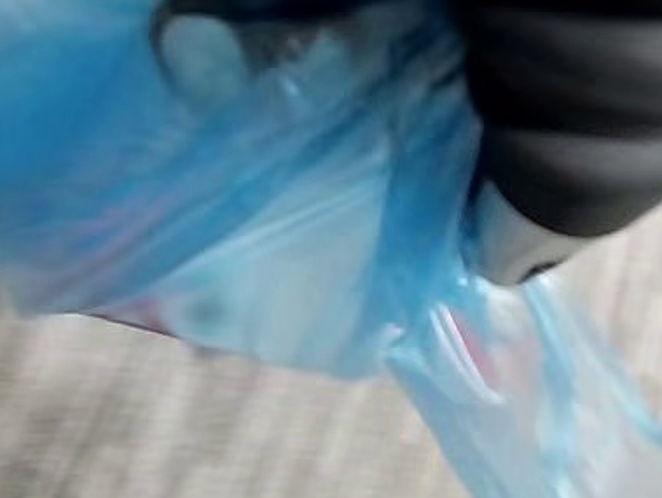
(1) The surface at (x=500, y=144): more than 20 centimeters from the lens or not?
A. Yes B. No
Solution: B
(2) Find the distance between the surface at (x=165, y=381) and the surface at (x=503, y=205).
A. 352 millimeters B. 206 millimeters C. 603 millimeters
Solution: C
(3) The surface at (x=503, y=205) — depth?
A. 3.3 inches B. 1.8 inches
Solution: A
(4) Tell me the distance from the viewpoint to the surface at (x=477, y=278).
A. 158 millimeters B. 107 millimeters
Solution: B
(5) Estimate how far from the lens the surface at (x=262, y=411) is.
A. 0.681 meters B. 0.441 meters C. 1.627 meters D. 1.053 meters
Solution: A
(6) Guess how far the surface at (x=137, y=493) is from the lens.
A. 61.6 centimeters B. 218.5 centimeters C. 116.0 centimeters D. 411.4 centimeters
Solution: A
